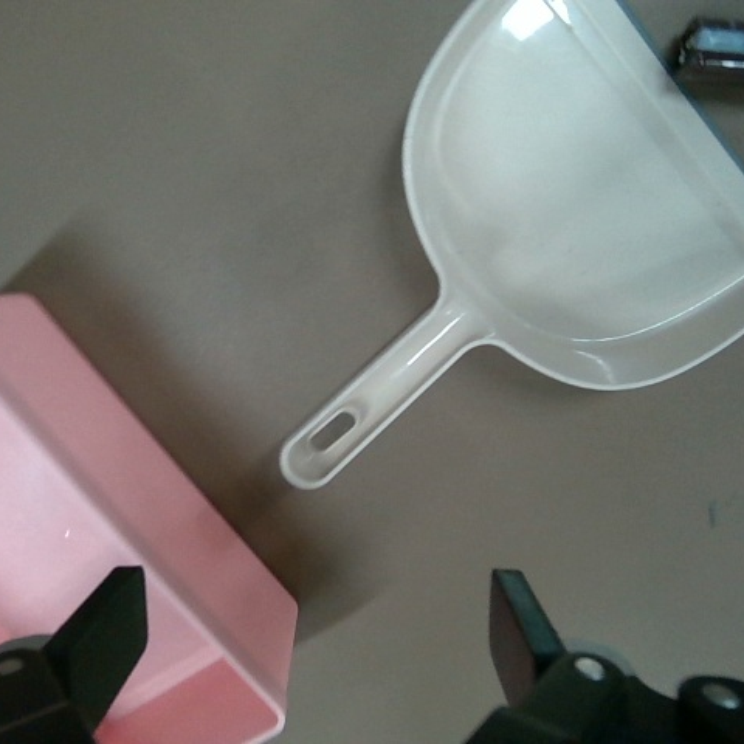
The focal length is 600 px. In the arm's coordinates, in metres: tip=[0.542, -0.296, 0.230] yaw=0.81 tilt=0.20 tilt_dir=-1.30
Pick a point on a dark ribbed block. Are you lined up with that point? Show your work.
Dark ribbed block: pixel (738, 53)
Spot straight below the gripper: (368, 409)
Gap right in the picture ≈ 0.185 m
Gap up in the picture ≈ 0.179 m
Picture right, in the arm's axes = (cos(yaw), sin(yaw)) = (cos(0.81), sin(0.81)) = (0.689, 0.724)
Picture up, in the arm's axes = (-sin(yaw), cos(yaw)) = (-0.724, 0.689)
Move = gap right × picture right + gap up × picture up = 0.185 × (0.689, 0.724) + 0.179 × (-0.724, 0.689) = (-0.002, 0.257) m
New position = tip + move = (0.542, -0.296) + (-0.002, 0.257) = (0.540, -0.039) m
Distance to move = √((-0.002)² + 0.257²) = 0.257 m
Lined up (within 0.02 m)? 0.257 ≥ 0.02, so no
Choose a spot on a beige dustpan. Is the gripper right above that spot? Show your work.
Beige dustpan: pixel (585, 200)
Spot straight below the gripper: (368, 409)
Gap right in the picture ≈ 0.121 m
Gap up in the picture ≈ 0.109 m
Picture right, in the arm's axes = (cos(yaw), sin(yaw)) = (cos(0.81), sin(0.81)) = (0.689, 0.724)
Picture up, in the arm's axes = (-sin(yaw), cos(yaw)) = (-0.724, 0.689)
Move = gap right × picture right + gap up × picture up = 0.121 × (0.689, 0.724) + 0.109 × (-0.724, 0.689) = (0.004, 0.163) m
New position = tip + move = (0.542, -0.296) + (0.004, 0.163) = (0.546, -0.133) m
Distance to move = √(0.004² + 0.163²) = 0.163 m
Lined up (within 0.02 m)? 0.163 ≥ 0.02, so no
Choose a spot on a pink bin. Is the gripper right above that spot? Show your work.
Pink bin: pixel (148, 465)
Spot straight below the gripper: (368, 409)
Gap right in the picture ≈ -0.146 m
Gap up in the picture ≈ -0.049 m
Picture right, in the arm's axes = (cos(yaw), sin(yaw)) = (cos(0.81), sin(0.81)) = (0.689, 0.724)
Picture up, in the arm's axes = (-sin(yaw), cos(yaw)) = (-0.724, 0.689)
Move = gap right × picture right + gap up × picture up = -0.146 × (0.689, 0.724) + (-0.049) × (-0.724, 0.689) = (-0.065, -0.139) m
New position = tip + move = (0.542, -0.296) + (-0.065, -0.139) = (0.477, -0.435) m
Distance to move = √((-0.065)² + (-0.139)²) = 0.153 m
Lined up (within 0.02 m)? 0.153 ≥ 0.02, so no
